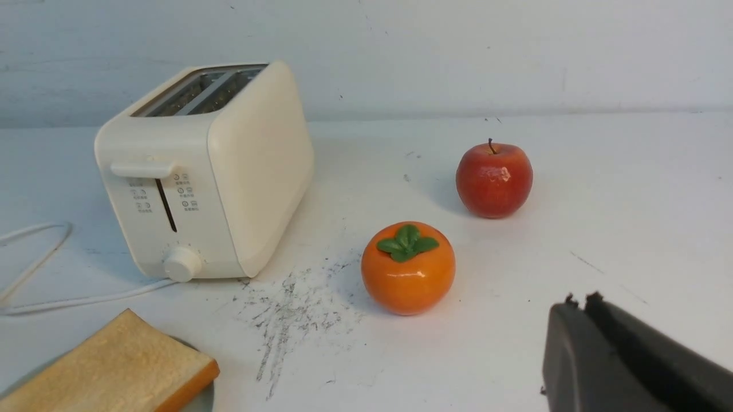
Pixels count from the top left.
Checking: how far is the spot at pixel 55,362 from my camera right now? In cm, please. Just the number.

40.8

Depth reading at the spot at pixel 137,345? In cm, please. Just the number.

41.3

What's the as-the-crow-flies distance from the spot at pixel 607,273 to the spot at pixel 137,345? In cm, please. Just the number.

40.4

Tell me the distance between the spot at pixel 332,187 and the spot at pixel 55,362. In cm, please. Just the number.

36.4

